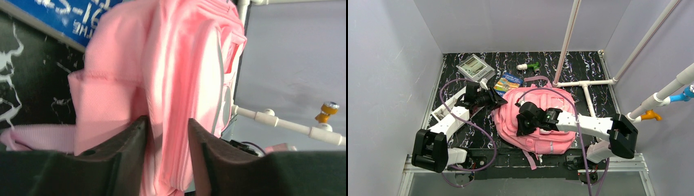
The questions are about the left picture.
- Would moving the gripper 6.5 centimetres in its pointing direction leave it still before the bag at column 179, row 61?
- No.
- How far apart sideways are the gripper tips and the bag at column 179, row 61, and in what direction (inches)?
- Right: 0.4 inches.
